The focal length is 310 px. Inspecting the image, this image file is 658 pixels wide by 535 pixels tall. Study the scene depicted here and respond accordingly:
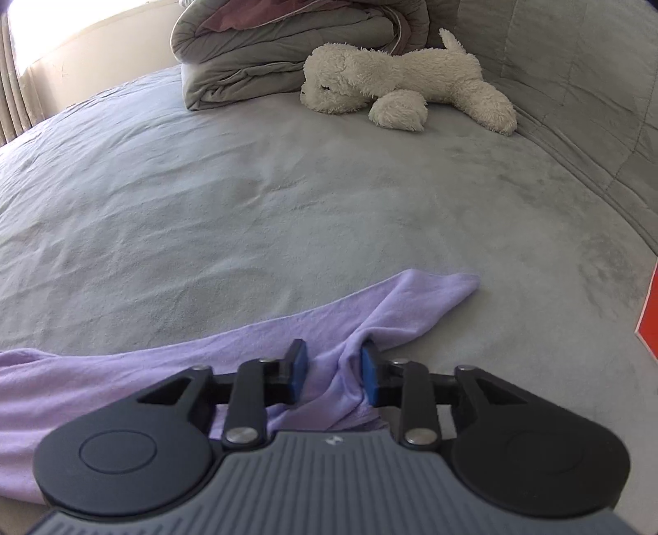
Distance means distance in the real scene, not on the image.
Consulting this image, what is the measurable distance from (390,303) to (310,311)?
43mm

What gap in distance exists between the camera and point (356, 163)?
29.3 cm

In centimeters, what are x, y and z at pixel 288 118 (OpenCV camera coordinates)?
(-5.8, -21.1, 37.7)

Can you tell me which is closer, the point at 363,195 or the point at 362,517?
the point at 362,517

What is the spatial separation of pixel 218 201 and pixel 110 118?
0.578 metres

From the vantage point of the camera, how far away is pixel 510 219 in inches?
9.78

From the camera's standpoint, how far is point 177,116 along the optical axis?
43.1 cm

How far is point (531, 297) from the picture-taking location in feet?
0.617

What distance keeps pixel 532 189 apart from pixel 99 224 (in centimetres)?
46.8

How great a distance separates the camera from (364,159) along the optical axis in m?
0.300

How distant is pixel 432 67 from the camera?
1.169 feet

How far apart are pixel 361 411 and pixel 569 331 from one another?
0.534 feet

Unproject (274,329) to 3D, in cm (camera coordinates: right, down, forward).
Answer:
(-3.0, 2.9, 15.6)

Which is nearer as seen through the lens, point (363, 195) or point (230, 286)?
point (230, 286)

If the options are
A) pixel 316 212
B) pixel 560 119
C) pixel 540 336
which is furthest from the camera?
pixel 560 119

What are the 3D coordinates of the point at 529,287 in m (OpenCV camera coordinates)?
(0.149, 0.010, 0.195)

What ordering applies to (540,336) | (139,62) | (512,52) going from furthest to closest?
(139,62)
(512,52)
(540,336)

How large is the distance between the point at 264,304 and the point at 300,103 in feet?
1.219

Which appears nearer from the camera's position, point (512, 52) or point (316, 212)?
point (316, 212)

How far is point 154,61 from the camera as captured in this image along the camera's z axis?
1.503m

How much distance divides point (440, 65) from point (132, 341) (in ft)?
1.616

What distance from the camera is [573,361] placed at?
151 millimetres

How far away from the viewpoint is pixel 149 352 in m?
0.141
